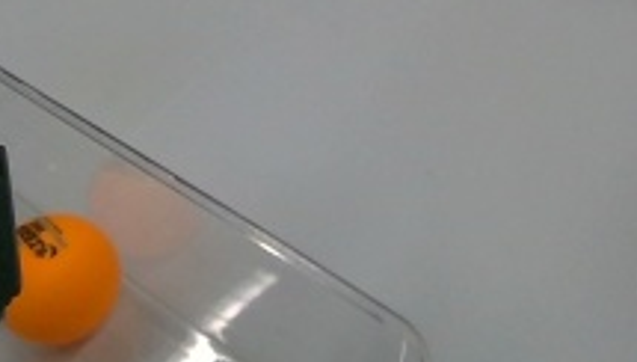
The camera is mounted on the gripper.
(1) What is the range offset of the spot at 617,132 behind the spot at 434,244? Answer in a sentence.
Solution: The depth offset of the spot at 617,132 relative to the spot at 434,244 is 41 mm.
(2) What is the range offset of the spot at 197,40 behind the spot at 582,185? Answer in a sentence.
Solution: The depth offset of the spot at 197,40 relative to the spot at 582,185 is 52 mm.
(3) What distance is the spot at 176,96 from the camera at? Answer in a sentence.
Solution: The spot at 176,96 has a depth from the camera of 296 mm.
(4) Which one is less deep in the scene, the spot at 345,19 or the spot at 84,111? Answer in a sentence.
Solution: Comparing the spot at 345,19 with the spot at 84,111, the nearer to the camera is the spot at 84,111.
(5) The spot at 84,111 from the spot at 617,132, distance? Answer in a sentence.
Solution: Measured point to point, the spot at 84,111 and the spot at 617,132 are 240 mm apart.
